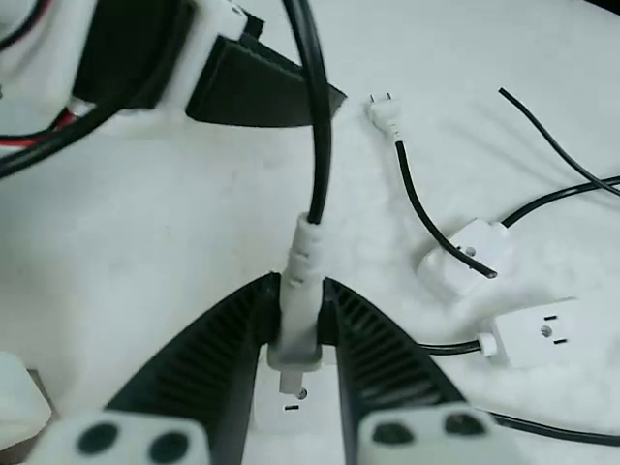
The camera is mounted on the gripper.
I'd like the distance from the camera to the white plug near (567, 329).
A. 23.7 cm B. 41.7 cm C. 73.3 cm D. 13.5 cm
A
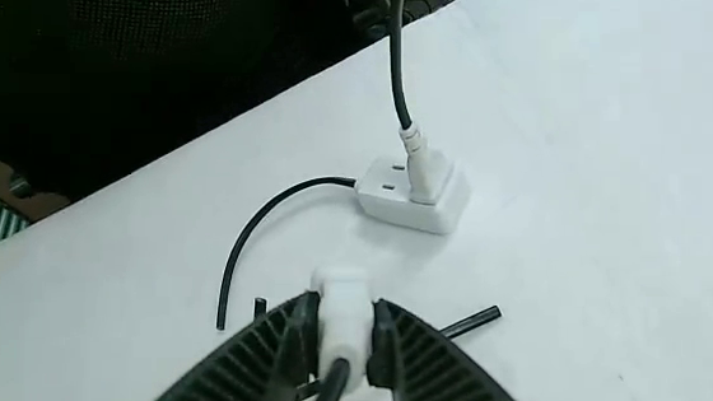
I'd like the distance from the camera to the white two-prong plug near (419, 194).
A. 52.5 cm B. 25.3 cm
B
